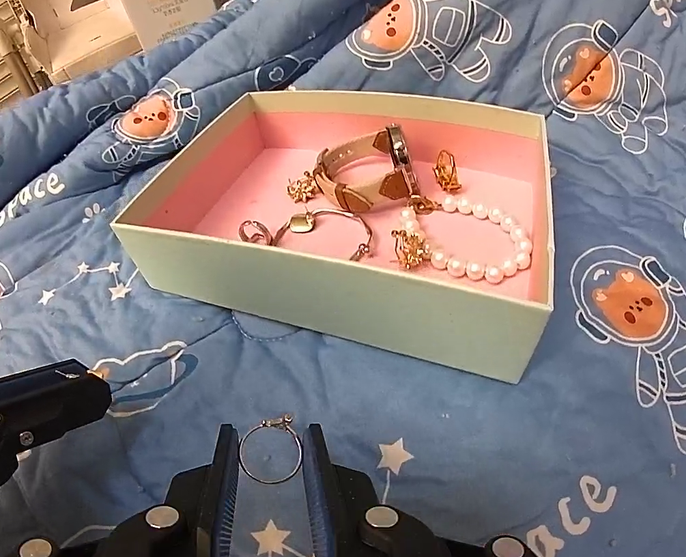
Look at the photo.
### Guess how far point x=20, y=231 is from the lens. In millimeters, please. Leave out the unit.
244

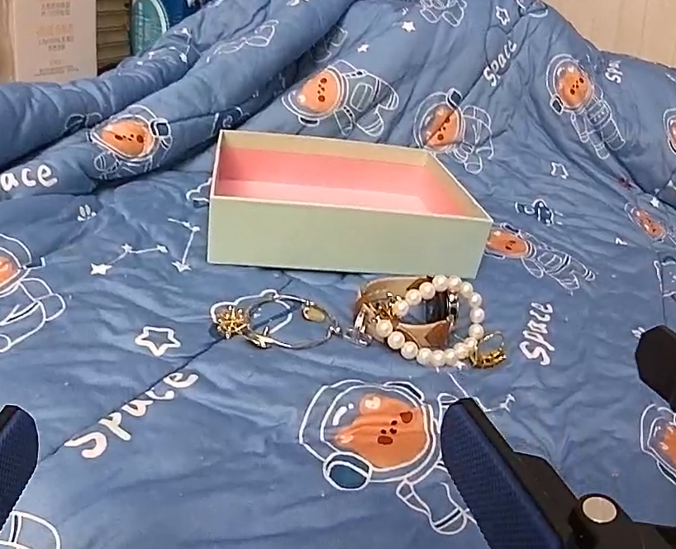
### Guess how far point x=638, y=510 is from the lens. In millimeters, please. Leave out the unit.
200

